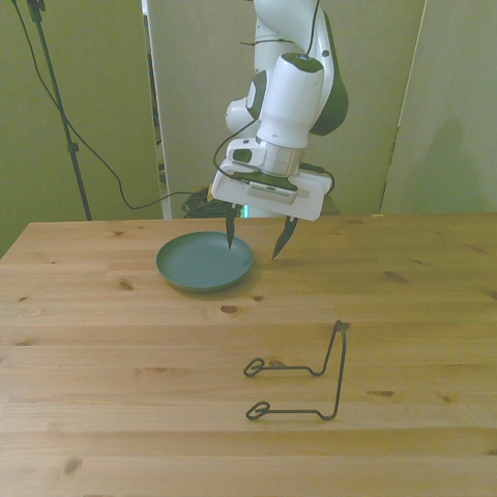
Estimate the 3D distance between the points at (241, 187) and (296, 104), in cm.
16.9
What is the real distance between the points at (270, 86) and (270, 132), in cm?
6.8
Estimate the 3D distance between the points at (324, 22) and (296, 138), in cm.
28.7
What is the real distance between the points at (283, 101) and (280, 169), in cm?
10.4
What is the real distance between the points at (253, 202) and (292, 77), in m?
0.22
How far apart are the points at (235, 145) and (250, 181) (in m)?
0.07
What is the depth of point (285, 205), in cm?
71.3
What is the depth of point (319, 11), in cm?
75.6
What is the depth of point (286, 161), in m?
0.65
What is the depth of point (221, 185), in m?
0.71
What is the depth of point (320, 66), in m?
0.61
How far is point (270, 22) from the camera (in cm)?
77.8
